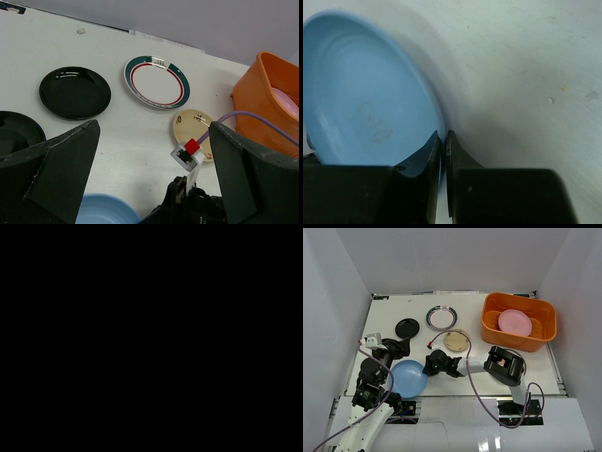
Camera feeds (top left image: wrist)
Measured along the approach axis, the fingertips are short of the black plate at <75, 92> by 23 cm.
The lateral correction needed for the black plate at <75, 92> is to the left.
